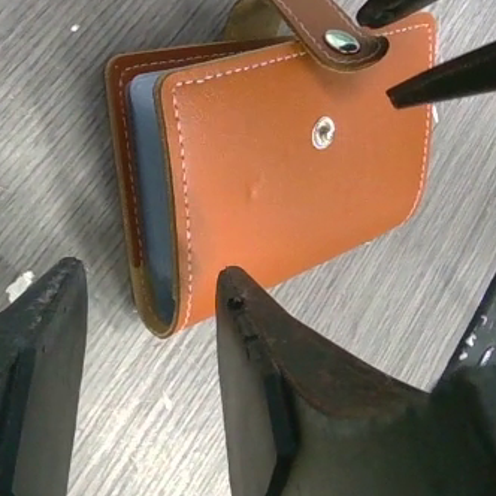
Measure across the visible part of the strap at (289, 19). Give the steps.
Physical size ≈ 4.2 cm
Edges: (236, 4), (385, 47)
Size in the image = √((385 − 236)² + (47 − 4)²) = 155 px
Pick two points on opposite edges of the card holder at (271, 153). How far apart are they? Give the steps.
Physical size ≈ 7.2 cm
Edges: (224, 36), (330, 257)
Size in the image = √((330 − 224)² + (257 − 36)²) = 245 px
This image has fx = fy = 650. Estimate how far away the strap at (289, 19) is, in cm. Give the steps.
Depth = focal length × physical size / size in the image = 650 × 4.2 / 155 = 17.6 cm
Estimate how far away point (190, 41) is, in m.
0.185
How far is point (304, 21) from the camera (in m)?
0.168
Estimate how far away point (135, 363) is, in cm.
18.7
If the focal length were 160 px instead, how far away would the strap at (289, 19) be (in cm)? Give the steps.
Depth = focal length × physical size / size in the image = 160 × 4.2 / 155 = 4.3 cm
